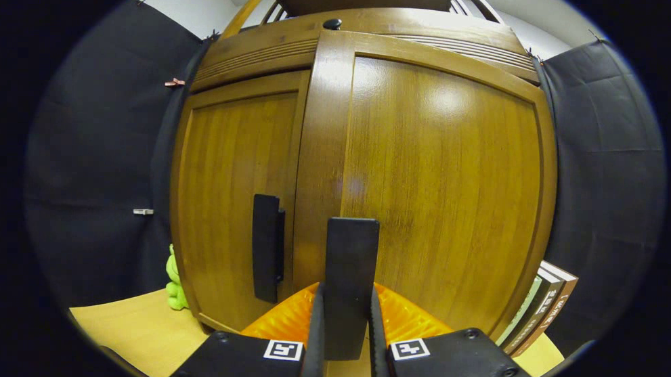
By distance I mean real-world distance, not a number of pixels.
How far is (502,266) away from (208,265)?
0.394 m

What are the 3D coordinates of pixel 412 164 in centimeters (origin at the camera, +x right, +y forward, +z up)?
(6.0, 15.9, 2.1)

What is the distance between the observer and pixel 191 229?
0.955 feet

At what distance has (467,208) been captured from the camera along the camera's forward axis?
0.509 ft

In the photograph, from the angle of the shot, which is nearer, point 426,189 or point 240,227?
point 426,189

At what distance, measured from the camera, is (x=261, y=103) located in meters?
0.259

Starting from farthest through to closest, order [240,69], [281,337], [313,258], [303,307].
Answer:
1. [240,69]
2. [313,258]
3. [303,307]
4. [281,337]

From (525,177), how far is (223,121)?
383mm

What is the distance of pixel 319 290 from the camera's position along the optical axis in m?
0.117

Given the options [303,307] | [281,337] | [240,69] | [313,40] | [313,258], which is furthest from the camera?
[240,69]

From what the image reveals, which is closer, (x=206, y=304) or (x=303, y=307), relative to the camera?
(x=303, y=307)

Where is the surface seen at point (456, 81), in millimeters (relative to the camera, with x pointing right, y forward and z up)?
(107, 151, 110)

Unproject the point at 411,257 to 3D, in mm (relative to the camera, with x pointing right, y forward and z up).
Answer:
(61, 161, -64)

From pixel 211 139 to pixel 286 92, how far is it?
0.138 metres

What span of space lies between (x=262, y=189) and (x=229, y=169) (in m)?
0.064

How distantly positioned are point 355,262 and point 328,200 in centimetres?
5.8

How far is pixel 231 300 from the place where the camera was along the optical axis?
27.6cm

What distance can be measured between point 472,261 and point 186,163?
0.409 m

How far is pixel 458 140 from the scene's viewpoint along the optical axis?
0.508ft

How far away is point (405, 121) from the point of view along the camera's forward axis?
159 mm

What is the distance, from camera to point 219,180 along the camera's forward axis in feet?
0.899

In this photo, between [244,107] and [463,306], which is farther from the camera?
[244,107]

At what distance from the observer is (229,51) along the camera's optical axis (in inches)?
11.21
